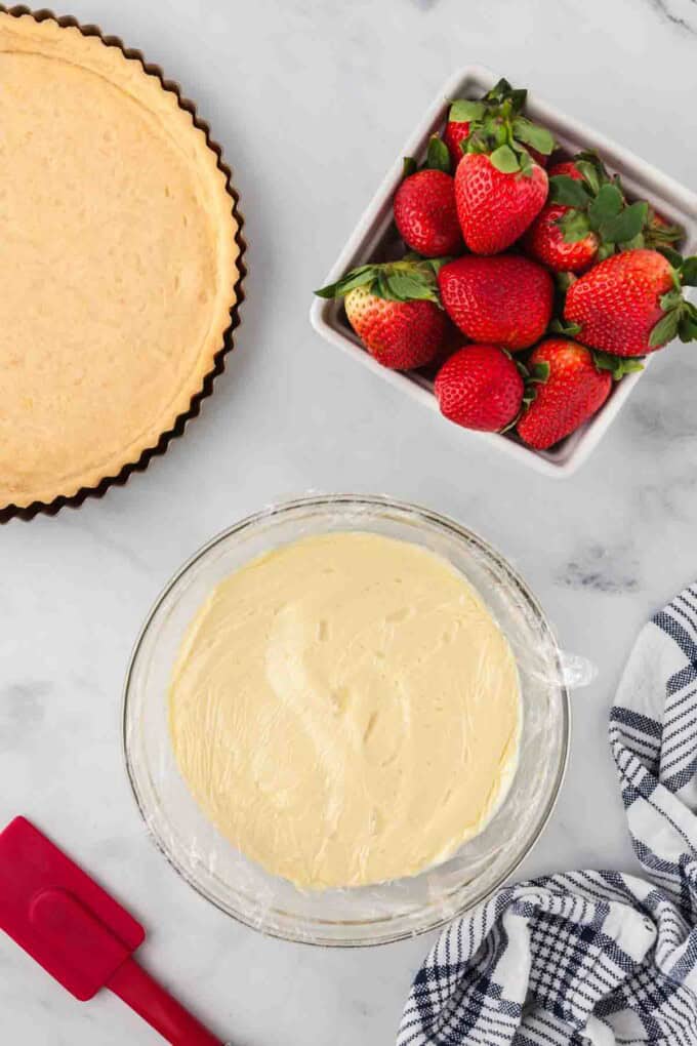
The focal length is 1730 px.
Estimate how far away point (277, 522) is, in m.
0.818
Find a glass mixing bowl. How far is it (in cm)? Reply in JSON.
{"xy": [390, 896], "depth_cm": 81.1}
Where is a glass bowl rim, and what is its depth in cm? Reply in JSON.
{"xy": [428, 519], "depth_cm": 80.3}
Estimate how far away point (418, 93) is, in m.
0.812
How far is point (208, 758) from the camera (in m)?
0.797
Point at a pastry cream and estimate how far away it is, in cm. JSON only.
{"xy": [344, 712], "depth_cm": 78.4}
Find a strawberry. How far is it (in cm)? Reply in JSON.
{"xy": [394, 311], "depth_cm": 71.6}
